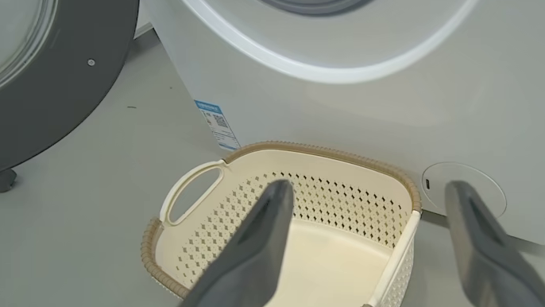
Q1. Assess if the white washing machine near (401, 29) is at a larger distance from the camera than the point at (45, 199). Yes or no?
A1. no

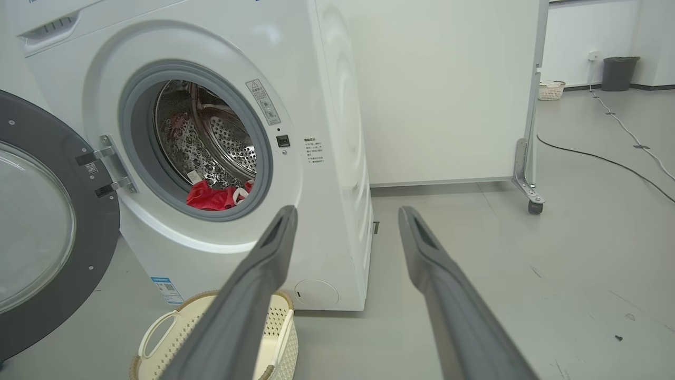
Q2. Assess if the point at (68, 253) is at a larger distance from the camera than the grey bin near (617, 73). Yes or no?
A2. no

